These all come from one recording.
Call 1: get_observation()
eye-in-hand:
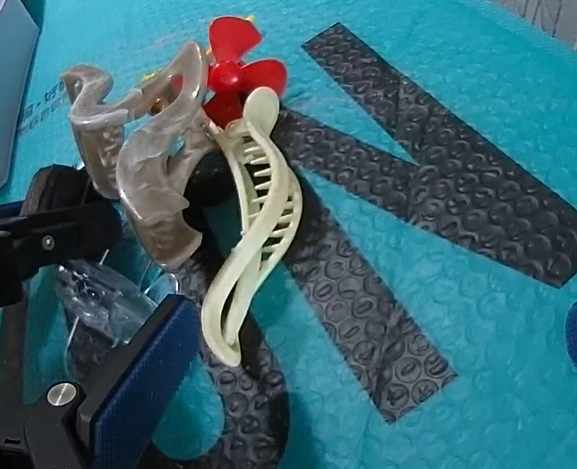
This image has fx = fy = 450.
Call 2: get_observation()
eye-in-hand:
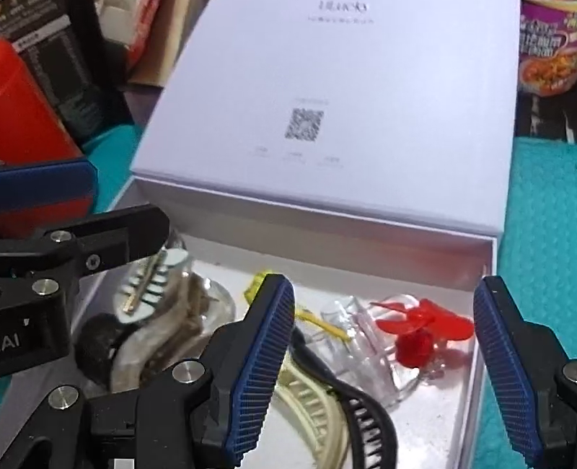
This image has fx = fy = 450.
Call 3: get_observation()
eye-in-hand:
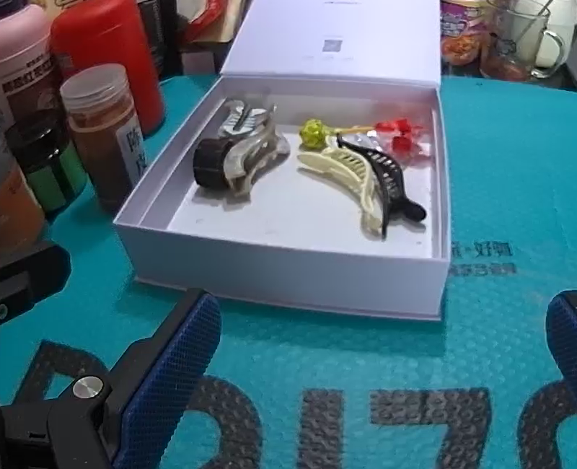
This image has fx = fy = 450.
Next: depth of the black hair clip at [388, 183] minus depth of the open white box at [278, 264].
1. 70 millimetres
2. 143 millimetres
1.
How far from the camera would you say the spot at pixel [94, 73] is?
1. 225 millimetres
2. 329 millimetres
2.
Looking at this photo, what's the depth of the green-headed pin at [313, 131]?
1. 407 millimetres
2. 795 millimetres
1.
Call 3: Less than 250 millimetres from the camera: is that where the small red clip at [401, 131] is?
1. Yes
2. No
2.
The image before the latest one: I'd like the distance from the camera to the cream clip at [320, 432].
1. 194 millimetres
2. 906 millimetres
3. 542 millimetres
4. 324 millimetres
1.
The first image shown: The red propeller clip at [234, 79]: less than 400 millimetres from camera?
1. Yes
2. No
1.
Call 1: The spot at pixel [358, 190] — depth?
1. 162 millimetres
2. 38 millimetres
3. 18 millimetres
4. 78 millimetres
1.
